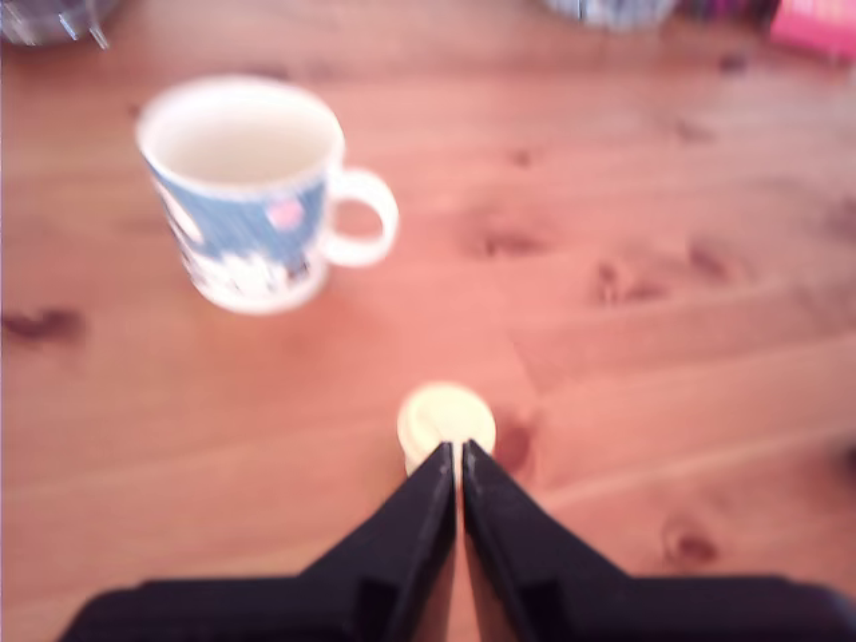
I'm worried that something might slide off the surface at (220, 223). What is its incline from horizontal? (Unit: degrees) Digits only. 82
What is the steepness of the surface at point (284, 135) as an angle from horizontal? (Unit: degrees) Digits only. 77
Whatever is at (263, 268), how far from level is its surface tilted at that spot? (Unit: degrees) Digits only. 84
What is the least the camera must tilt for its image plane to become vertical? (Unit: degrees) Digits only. 50
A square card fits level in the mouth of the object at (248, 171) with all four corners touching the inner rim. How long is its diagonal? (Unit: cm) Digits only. 7.7
